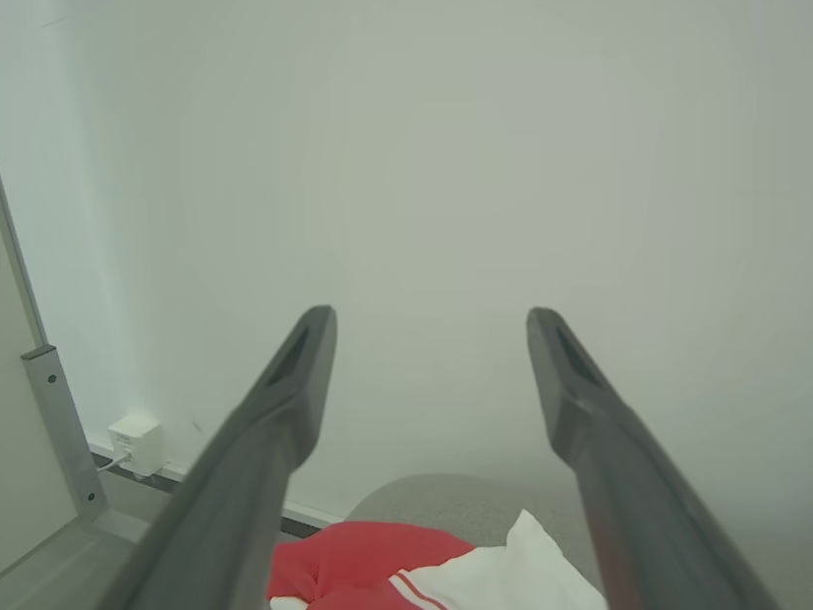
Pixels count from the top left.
How far is the metal frame post at (63, 430) located from the garment at (413, 587) (cm)? Tell me briefly.
About 66.2 cm, straight-line.
Quick check: width of the white wall socket at (136, 446) (cm)? Tell me briefly.
About 9.0 cm, judging by the image.
What's the depth to the garment at (413, 587) (cm)? Tell me briefly.
Depth: 31.2 cm.
